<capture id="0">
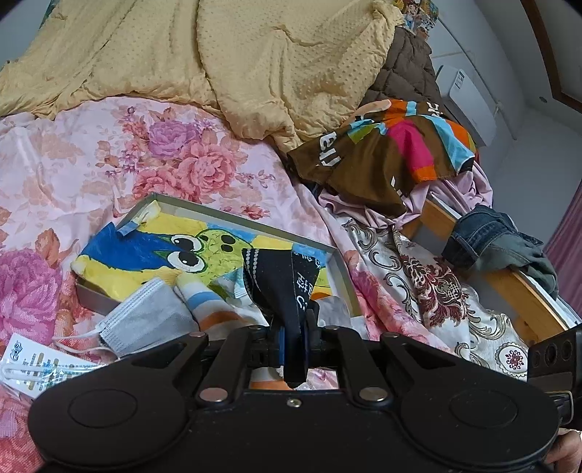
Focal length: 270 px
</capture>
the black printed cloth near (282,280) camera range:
13.0 centimetres.
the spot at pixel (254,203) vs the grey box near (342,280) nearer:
The grey box near (342,280).
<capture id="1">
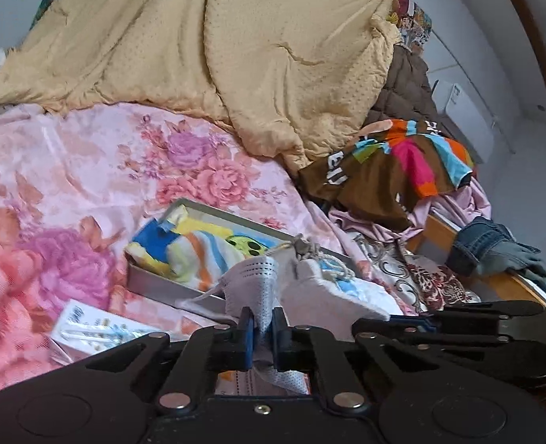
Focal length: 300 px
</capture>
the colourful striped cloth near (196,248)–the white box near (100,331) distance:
15.5 centimetres.
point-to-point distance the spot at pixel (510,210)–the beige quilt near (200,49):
297.7 centimetres.
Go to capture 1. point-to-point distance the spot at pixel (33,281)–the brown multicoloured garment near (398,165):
77.2 centimetres.
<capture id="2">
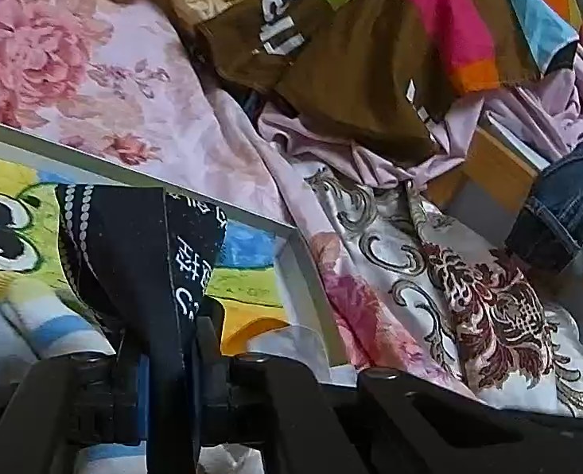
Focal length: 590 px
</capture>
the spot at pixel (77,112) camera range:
57.3 centimetres.
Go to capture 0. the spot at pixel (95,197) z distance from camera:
33.8 centimetres.
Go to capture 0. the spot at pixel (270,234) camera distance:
49.2 centimetres.
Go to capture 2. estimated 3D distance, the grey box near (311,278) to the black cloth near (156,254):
39.2 centimetres.
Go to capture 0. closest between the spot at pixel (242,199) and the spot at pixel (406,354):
The spot at pixel (406,354).
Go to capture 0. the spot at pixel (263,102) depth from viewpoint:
65.7 centimetres.
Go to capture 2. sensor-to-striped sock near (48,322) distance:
25.2 centimetres.
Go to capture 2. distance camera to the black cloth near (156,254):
12.8 centimetres.
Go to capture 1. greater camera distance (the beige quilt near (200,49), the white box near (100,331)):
The beige quilt.
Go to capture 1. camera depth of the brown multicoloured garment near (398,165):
71.1 centimetres.
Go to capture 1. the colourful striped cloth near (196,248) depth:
33.1 centimetres.
